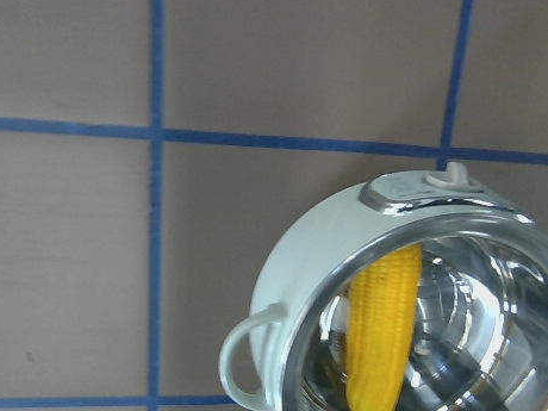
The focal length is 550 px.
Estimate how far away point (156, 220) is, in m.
0.45
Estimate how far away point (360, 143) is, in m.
0.46
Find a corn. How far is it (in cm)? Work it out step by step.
Position in the image: (383, 291)
Opposite edges: (347, 338), (409, 346)
Size in the image = sqrt((409 - 347)^2 + (346 - 338)^2) = 63 px
Real size: about 4.7 cm
Depth = focal length * real size / size in the image = 550 * 4.7 / 63 = 41.0 cm
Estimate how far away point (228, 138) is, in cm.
44.2
